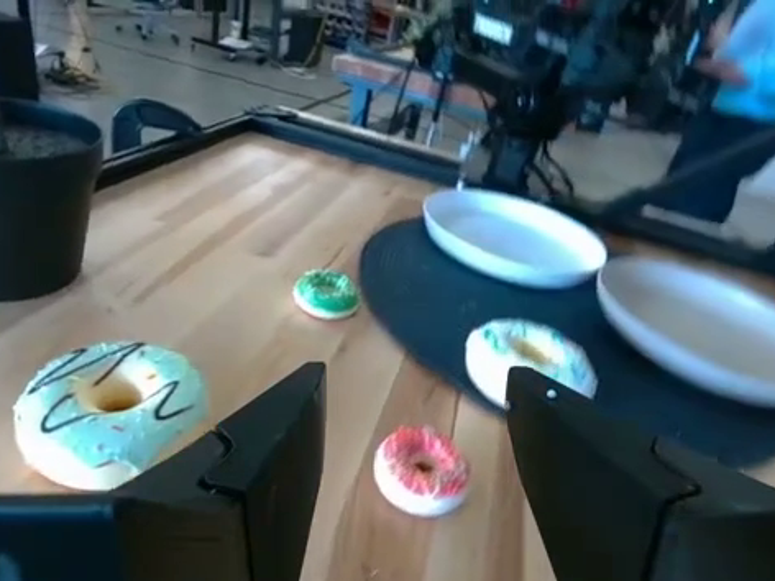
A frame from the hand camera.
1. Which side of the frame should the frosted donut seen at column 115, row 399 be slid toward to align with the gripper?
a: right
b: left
a: right
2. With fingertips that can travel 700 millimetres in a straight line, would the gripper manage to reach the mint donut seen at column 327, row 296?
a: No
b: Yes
b: Yes
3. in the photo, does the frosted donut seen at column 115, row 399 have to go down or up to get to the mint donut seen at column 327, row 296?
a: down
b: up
b: up
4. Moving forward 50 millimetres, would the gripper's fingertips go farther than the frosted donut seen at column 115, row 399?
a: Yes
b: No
b: No
